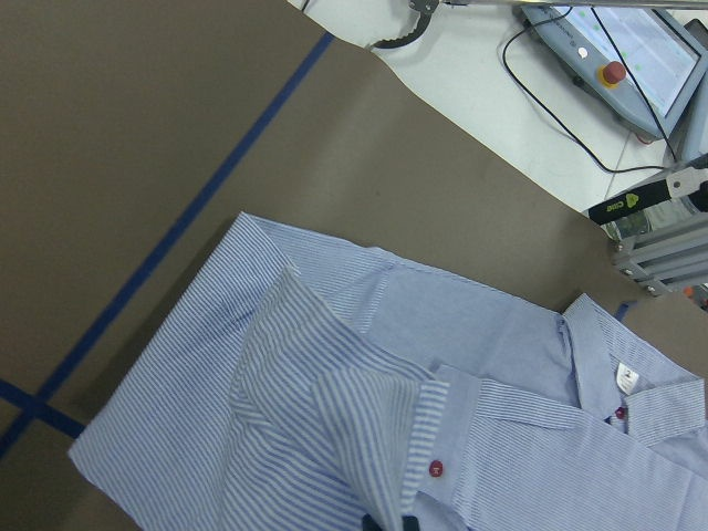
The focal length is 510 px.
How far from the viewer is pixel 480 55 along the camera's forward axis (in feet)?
2.256

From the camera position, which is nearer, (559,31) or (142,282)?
(142,282)

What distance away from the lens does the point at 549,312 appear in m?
0.492

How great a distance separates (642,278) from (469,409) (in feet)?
0.799

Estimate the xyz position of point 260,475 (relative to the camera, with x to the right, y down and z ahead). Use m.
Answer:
(-0.041, 0.089, 0.223)

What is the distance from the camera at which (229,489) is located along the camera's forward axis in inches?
9.27

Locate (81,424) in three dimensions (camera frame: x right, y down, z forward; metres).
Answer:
(-0.183, 0.104, 0.344)

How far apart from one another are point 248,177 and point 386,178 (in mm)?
126

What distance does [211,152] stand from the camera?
42.0cm

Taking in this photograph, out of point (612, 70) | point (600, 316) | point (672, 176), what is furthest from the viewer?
point (612, 70)

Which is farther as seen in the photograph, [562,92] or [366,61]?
[562,92]

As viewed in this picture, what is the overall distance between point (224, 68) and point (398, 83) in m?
0.166

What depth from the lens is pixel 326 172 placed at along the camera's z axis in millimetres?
452

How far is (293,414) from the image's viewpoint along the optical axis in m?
0.223

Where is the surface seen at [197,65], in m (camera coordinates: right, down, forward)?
(-0.133, -0.171, 0.435)

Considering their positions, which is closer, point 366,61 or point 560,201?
point 366,61

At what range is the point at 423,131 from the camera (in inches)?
19.57

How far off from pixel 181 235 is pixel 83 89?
13.7 cm

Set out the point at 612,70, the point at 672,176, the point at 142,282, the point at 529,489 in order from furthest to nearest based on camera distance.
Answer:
the point at 612,70 > the point at 672,176 > the point at 529,489 > the point at 142,282

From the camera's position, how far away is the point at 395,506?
159 millimetres

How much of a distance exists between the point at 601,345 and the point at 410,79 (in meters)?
0.381

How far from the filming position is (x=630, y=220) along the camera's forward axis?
52.5 centimetres

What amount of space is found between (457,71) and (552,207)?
0.815 ft
